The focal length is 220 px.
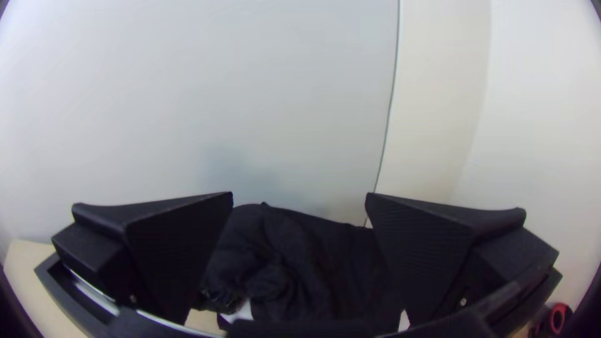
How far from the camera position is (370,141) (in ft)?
1.990

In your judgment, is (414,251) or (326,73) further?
(326,73)

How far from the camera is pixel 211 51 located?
0.341m

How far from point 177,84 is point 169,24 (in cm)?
11.4

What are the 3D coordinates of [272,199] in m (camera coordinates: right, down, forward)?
(-0.072, 0.142, 0.533)

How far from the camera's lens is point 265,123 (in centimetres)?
44.6

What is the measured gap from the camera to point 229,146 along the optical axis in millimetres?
430

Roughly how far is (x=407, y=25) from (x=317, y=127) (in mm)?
396

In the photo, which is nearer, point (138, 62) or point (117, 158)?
point (138, 62)

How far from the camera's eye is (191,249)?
2.60 inches

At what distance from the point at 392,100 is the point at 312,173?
316 millimetres

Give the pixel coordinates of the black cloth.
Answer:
(295, 269)

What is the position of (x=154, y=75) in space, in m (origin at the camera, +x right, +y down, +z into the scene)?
(-0.264, -0.123, 0.310)

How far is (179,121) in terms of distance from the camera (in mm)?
364

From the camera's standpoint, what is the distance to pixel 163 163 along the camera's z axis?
1.233ft

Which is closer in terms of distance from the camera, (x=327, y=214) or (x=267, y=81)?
(x=267, y=81)

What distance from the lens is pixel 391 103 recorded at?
1.924ft

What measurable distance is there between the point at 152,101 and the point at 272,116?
0.813 ft
